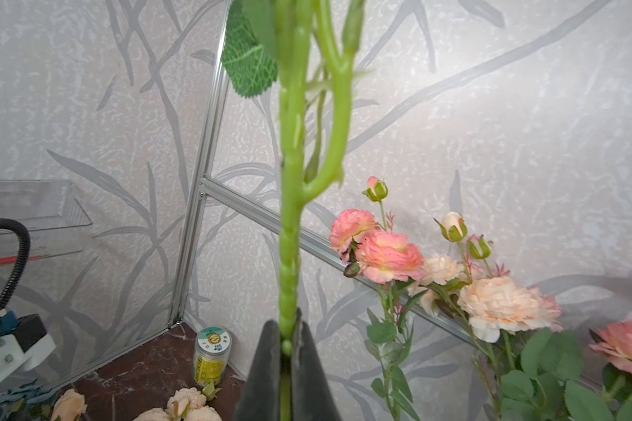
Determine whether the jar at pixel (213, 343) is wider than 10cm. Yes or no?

No.

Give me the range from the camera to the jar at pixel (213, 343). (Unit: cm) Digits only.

65.9

